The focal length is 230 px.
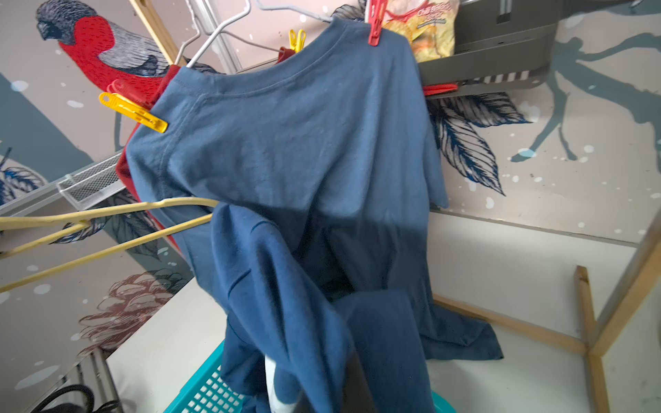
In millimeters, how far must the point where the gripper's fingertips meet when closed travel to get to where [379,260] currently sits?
365

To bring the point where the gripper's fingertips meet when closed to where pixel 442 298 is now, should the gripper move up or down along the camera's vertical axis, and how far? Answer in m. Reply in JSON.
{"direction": "down", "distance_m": 0.118}

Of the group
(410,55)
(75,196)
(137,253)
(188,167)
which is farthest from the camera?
(137,253)

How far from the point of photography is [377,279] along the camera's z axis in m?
0.446

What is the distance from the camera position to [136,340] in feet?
1.972

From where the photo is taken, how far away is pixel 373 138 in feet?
1.144

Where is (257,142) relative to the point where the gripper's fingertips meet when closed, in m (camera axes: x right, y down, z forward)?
(-0.094, -0.123, 0.198)

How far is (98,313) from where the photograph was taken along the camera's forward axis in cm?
61.4

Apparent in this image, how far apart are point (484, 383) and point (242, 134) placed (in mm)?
470

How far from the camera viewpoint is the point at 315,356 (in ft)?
0.226

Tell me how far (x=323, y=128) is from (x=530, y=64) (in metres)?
0.257

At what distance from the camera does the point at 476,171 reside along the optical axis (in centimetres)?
55.9

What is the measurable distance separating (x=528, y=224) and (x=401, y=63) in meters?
0.477

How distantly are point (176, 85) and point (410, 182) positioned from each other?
0.347 meters

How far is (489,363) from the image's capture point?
35.6 cm

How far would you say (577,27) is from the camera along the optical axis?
13.84 inches

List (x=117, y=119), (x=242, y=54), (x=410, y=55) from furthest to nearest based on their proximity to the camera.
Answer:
(x=242, y=54) → (x=117, y=119) → (x=410, y=55)

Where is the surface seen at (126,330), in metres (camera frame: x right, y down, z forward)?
(-0.590, 0.339, 0.664)

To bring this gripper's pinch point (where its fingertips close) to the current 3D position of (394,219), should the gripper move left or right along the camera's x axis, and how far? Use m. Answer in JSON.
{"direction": "right", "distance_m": 0.115}

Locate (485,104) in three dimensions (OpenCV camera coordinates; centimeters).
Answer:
(31.8, -19.0, 47.7)

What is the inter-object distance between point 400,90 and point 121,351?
0.851 meters

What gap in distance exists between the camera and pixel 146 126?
0.248m

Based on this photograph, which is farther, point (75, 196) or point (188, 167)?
point (75, 196)

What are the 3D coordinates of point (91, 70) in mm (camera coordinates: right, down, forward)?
(-562, -290, 541)

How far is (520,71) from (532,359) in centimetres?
37.9

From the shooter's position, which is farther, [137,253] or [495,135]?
[137,253]

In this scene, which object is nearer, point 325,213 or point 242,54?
point 325,213
